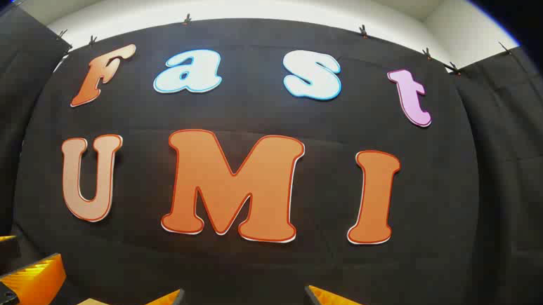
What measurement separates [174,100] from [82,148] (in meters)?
0.358

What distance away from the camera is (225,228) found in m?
0.514

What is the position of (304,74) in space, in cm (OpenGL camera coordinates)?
(10.7, 27.5, -64.9)

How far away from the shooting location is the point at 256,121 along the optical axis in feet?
1.928

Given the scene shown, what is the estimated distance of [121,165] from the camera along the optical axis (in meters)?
0.529

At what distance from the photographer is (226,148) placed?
1.837 ft

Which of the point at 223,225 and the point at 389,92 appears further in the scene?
the point at 389,92

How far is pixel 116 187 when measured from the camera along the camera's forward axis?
515 mm

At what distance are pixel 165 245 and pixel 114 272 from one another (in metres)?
0.244

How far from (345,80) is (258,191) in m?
0.480

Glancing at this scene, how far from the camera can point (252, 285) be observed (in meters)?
0.499

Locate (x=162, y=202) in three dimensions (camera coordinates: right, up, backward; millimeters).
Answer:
(-284, -143, -518)

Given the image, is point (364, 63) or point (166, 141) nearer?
point (166, 141)

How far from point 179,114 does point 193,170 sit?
0.626ft

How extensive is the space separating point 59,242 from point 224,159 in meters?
0.709

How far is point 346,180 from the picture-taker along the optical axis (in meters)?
0.569

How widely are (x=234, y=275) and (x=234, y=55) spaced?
0.745 m

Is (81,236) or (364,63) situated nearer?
(81,236)

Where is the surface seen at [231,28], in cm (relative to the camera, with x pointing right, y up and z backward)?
(-11.8, 52.6, -69.1)

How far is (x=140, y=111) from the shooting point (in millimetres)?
578

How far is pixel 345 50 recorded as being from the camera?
0.704m
